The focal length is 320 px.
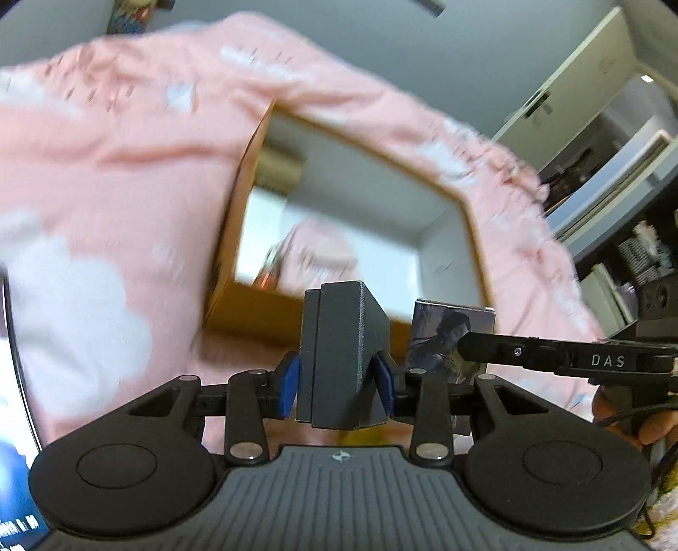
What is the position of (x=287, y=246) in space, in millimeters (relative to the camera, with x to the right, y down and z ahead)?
(-52, -34, 302)

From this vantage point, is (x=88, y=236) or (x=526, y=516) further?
(x=88, y=236)

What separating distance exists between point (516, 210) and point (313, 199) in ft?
2.86

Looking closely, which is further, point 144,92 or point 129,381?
point 144,92

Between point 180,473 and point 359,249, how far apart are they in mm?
396

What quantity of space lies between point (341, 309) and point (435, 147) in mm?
733

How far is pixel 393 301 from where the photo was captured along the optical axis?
0.42 metres

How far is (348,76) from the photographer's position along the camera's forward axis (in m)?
0.63

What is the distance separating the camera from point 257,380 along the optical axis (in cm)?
10.4

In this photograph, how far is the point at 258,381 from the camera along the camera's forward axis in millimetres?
104

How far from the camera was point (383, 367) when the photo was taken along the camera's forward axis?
12.9 cm

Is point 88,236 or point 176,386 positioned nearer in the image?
point 176,386

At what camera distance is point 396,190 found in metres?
0.41

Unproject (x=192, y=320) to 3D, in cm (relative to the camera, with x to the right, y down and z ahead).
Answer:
(-11.3, 2.9, 22.1)

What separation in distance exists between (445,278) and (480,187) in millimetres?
593

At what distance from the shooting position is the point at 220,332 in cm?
27.5

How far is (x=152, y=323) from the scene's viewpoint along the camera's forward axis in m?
0.17
